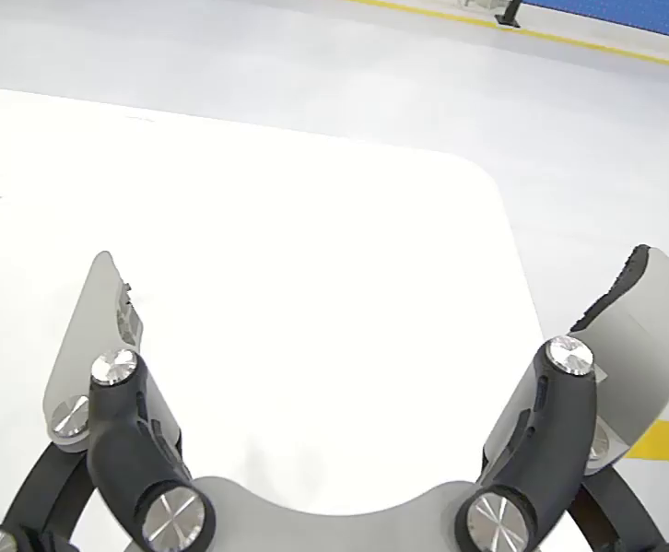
- Estimate the distance between the camera and point x=561, y=92. No need to be exact.
- 7 feet
- How far is point x=663, y=189 away from point x=182, y=6? No need to be exact.
- 8 feet
- How distant is point x=233, y=1 from point x=132, y=498? No need to be exact.
- 8 feet
- Pick the nearer of point x=663, y=189 and point x=233, y=1.
- point x=663, y=189
- So how far away from us is point x=182, y=6 in this picture? No need to be exact.
- 7 feet
